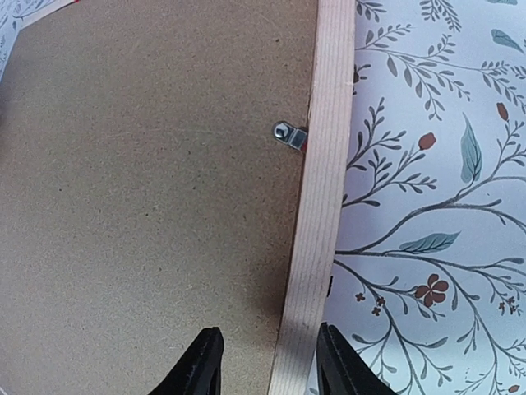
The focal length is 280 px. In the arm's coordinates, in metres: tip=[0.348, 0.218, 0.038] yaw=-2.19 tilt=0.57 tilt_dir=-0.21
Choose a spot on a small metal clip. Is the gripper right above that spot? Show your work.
Small metal clip: pixel (292, 136)
Where the gripper would land: (277, 323)
Offset right in the image ≈ 0.008 m
Offset up in the image ≈ 0.079 m
Image right, in the arm's axes = (cos(yaw), sin(yaw)) = (cos(-2.19), sin(-2.19)) = (-0.580, -0.814)
Image up, in the arm's axes = (-sin(yaw), cos(yaw)) = (0.814, -0.580)
Move = offset right × image right + offset up × image up = 0.008 × (-0.580, -0.814) + 0.079 × (0.814, -0.580) = (0.060, -0.052) m
Goal = tip + move = (0.348, 0.218) + (0.060, -0.052) = (0.408, 0.166) m
Length of the move = √(0.060² + (-0.052)²) = 0.079 m
Lined up (within 0.02 m)? 0.079 ≥ 0.02, so no
